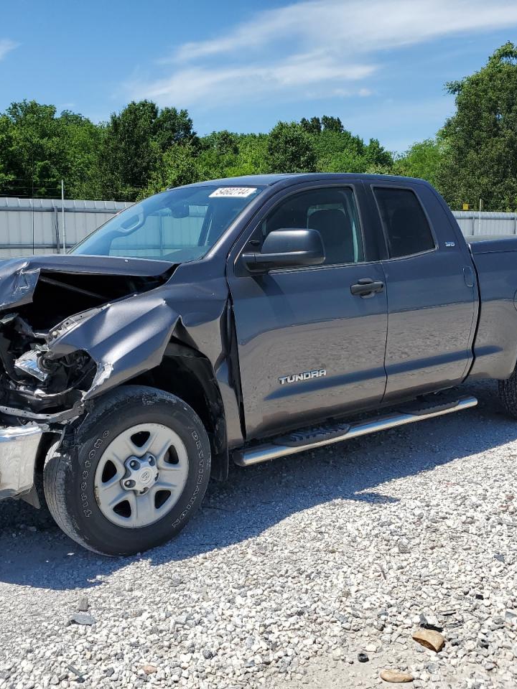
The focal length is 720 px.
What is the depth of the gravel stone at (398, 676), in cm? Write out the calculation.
Edge pixels: (379, 675), (413, 677)
True size ≈ 12.3 cm
Apparent size = sqrt((413 - 379)^2 + (677 - 675)^2) = 34 px
Distance from the camera = focal length * true size / apparent size = 720 * 12.3 / 34 = 260.5 cm
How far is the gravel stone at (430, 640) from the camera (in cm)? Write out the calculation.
Edge pixels: (414, 632), (443, 647)
True size ≈ 12.9 cm
Apparent size = sqrt((443 - 414)^2 + (647 - 632)^2) = 33 px
Distance from the camera = focal length * true size / apparent size = 720 * 12.9 / 33 = 281.5 cm
